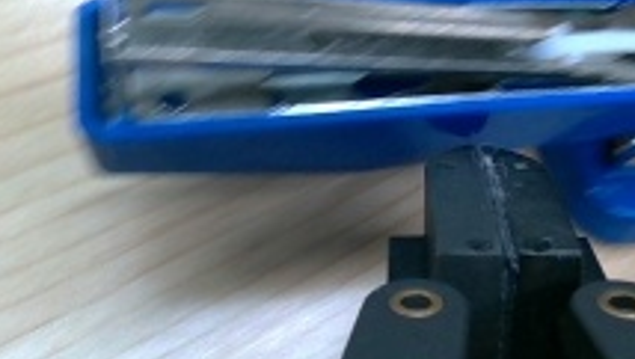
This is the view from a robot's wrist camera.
which one is more distant the blue stapler seen at (378, 126) or the spot at pixel (259, 295)
Answer: spot at pixel (259, 295)
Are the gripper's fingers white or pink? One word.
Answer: Black
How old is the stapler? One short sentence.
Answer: I can't tell its age from the photo.
The blue stapler seen at (378, 126) to the spot at pixel (594, 310), how far (centimetres)? Digits only.
Answer: 4.8
What's the z-distance of the spot at pixel (295, 351) from the camera (centimetres)? Digits only.
Answer: 10.8
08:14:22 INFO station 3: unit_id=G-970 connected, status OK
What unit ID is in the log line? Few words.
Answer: G-970
Estimate depth: the spot at pixel (505, 339). Answer in centimetres. Digits only.
Answer: 6.2
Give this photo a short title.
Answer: Gripper at a blue stapler
